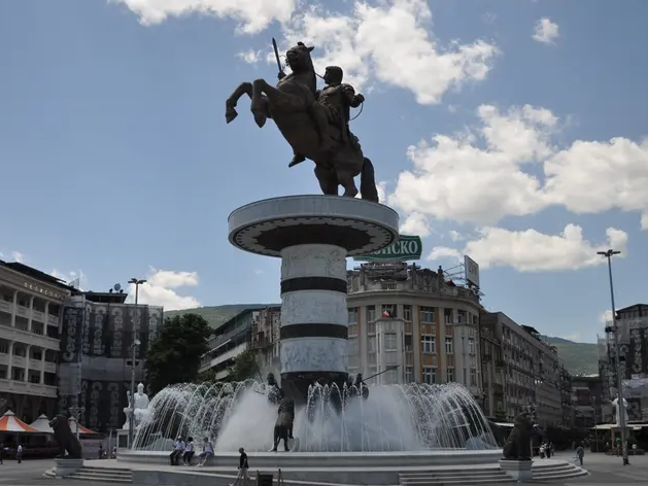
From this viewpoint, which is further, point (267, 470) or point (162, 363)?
point (162, 363)

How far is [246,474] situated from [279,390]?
28.8 ft

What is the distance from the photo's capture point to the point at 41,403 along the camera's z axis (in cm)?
7356

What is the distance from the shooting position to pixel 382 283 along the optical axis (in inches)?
2713

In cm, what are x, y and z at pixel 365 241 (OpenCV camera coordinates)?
(155, -6, 3029)

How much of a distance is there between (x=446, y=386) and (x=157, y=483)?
14.3 meters

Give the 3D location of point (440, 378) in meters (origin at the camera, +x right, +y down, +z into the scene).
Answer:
(9.79, 11.41, 68.01)

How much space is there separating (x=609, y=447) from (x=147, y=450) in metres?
50.4

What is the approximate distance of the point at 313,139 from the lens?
96.6 feet

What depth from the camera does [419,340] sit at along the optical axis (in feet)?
223

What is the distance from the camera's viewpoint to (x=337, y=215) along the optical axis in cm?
2706

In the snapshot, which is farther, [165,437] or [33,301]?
[33,301]

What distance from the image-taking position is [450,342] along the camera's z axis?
228ft

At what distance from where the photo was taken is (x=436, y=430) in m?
30.9

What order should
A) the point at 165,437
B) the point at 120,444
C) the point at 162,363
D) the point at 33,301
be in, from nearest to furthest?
the point at 165,437 < the point at 120,444 < the point at 162,363 < the point at 33,301

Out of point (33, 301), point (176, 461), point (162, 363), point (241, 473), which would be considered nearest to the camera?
point (241, 473)

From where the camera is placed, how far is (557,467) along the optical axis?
27.4 meters

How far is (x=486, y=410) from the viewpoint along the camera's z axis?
74.3m

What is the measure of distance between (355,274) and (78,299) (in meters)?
28.2

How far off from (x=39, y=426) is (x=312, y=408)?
36285 mm

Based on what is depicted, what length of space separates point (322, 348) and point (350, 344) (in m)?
40.8

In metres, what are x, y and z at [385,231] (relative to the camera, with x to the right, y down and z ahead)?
(2.22, -0.43, 29.05)
